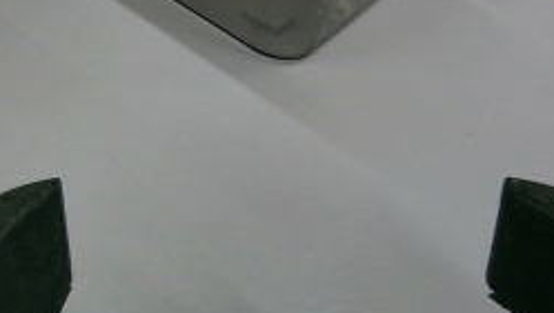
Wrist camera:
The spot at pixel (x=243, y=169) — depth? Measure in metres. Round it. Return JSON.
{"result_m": 0.18}
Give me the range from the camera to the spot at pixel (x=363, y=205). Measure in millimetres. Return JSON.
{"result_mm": 183}
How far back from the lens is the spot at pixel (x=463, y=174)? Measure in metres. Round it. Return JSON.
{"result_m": 0.21}
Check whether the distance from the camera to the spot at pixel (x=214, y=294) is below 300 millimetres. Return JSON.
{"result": true}
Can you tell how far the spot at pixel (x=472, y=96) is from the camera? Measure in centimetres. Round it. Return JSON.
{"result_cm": 25}
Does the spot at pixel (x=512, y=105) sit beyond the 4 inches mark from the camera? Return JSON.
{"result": true}
